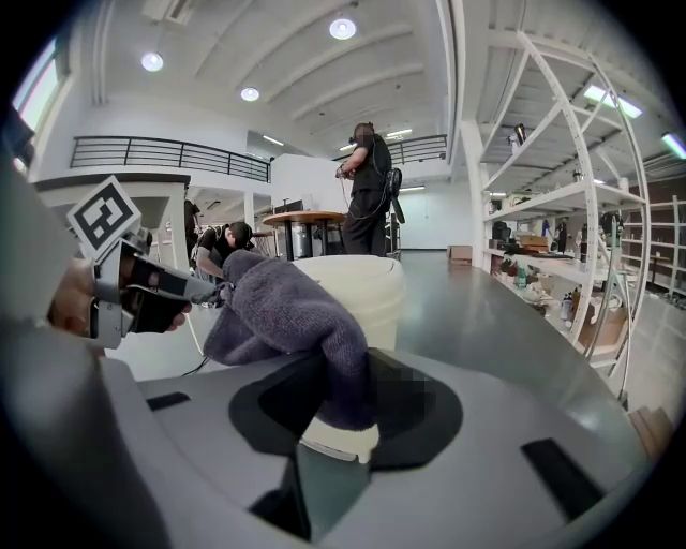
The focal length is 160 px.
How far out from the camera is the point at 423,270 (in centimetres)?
211.5

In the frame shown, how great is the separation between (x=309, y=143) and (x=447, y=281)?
25.323 feet

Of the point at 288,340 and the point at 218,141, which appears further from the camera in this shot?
the point at 218,141

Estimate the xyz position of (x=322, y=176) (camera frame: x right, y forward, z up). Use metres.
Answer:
(-0.601, 4.041, 2.501)

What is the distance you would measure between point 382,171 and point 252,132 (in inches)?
251.48

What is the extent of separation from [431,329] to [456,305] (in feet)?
1.336

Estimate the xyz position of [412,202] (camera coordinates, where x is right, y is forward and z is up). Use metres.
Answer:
(2.343, 5.112, 2.278)

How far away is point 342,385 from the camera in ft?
0.290

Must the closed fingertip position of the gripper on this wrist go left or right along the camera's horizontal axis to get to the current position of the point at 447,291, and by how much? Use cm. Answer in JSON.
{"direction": "right", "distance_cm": 89.3}

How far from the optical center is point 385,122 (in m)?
5.066

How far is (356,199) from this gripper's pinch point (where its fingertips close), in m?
1.413

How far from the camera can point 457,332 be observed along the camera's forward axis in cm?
65.4

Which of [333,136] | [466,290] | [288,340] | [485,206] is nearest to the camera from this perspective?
[288,340]

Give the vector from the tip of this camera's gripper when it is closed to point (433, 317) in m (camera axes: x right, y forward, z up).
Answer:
(0.520, 0.731, -0.233)

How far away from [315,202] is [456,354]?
174.44 inches

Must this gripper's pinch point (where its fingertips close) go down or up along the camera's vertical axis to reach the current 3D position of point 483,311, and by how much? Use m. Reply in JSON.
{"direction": "down", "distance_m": 0.216}

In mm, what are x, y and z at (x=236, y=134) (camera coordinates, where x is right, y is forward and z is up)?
(-3573, 3832, 4430)

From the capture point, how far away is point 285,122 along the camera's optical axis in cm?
491.4

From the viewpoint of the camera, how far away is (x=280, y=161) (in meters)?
4.646

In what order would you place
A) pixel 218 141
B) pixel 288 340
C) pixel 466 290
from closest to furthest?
1. pixel 288 340
2. pixel 466 290
3. pixel 218 141

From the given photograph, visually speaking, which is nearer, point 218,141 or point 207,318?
point 207,318

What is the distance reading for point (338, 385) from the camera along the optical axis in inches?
3.52

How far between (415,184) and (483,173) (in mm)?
3566

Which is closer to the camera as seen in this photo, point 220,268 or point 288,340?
point 288,340

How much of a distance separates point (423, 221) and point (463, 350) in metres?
5.386

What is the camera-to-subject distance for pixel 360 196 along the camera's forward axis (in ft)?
4.366

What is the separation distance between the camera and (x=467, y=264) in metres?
2.226
